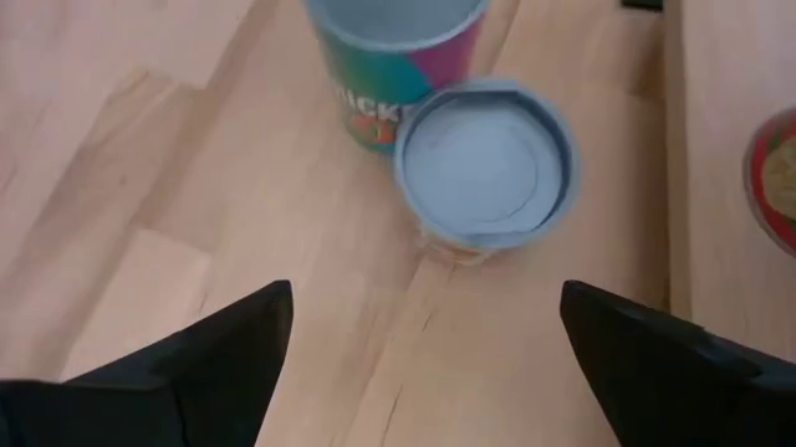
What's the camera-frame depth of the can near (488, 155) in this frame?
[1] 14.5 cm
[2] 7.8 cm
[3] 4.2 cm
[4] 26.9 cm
1
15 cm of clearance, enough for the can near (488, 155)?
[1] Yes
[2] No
1
